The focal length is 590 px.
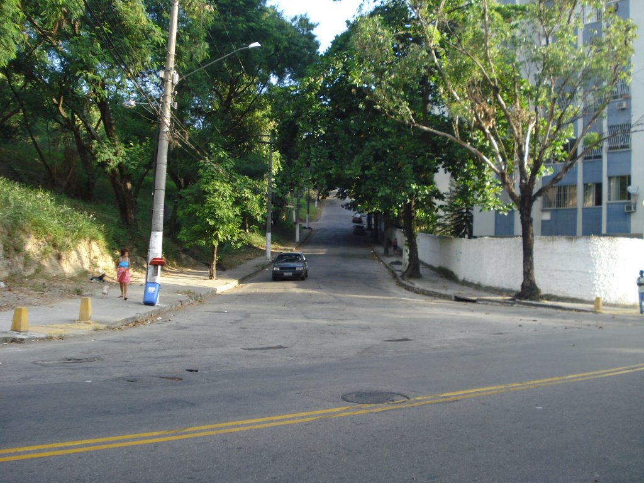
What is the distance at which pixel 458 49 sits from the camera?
21219mm

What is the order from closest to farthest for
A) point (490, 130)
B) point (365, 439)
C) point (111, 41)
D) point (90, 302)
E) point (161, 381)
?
1. point (365, 439)
2. point (161, 381)
3. point (90, 302)
4. point (111, 41)
5. point (490, 130)

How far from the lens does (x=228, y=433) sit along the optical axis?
584 cm

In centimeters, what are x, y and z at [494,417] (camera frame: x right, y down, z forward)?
(192, 197, 663)

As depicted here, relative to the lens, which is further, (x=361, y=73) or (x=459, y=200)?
(x=459, y=200)

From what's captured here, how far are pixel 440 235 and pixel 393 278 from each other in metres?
6.15

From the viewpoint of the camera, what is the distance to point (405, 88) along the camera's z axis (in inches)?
1069

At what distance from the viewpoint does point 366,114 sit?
29.1 metres

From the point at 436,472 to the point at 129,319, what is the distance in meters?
12.0

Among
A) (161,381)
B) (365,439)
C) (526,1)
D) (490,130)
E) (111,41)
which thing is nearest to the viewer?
(365,439)

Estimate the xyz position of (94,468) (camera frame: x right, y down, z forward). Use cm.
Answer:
(-185, 185, 484)

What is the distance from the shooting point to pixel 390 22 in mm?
27781

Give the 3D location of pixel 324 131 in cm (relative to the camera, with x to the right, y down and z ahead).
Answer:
(11, -541, 2908)

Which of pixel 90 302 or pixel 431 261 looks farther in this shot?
pixel 431 261

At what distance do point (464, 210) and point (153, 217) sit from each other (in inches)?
948

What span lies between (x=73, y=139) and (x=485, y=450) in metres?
30.6

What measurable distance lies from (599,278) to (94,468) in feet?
67.5

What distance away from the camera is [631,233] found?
106ft

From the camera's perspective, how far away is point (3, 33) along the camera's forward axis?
1753 centimetres

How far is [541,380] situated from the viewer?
339 inches

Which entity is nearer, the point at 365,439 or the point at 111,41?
the point at 365,439

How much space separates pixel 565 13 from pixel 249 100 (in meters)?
20.4

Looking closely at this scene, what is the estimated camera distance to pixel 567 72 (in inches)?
790
